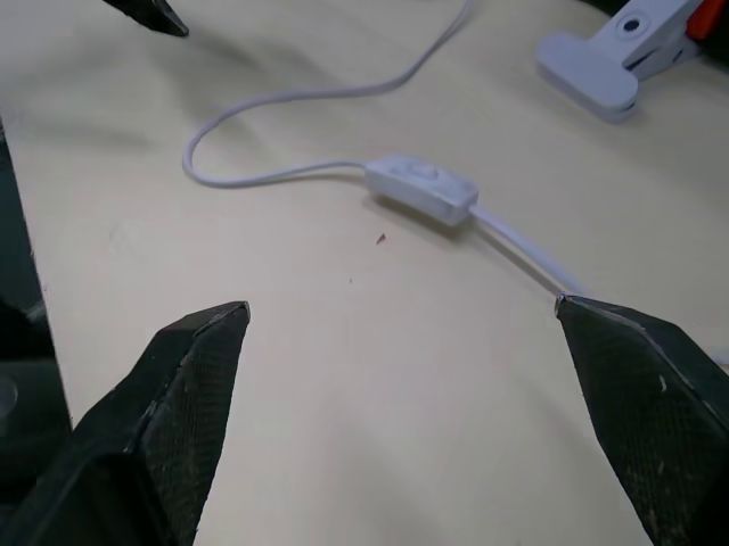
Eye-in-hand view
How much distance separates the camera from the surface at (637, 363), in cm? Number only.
7.3
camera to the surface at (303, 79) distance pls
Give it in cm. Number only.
33.2
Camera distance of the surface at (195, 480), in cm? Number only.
7.1
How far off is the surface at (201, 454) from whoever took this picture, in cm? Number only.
7.4
